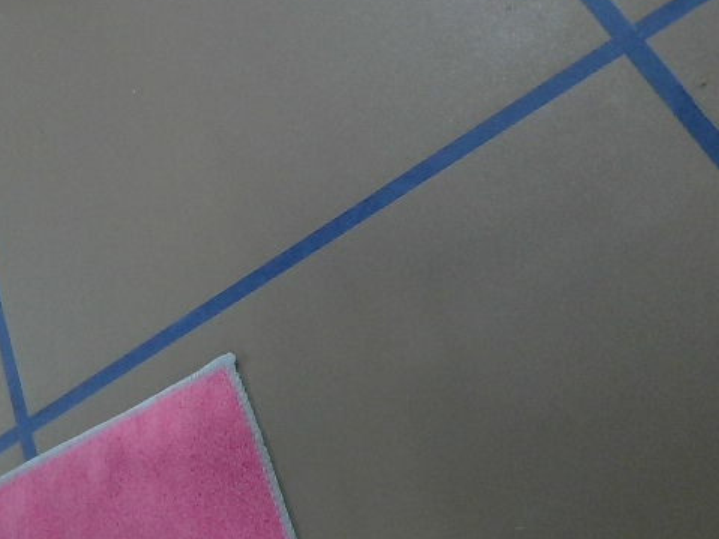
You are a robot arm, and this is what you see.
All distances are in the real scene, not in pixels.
Q: How far is the spot at x=272, y=410 away from the spot at x=382, y=101?
A: 6.8in
Q: Which has the larger distance to the camera, the spot at x=508, y=530 or the towel at x=126, y=512? Don't guess: give 'unknown' if it isn't shown.
A: the towel at x=126, y=512
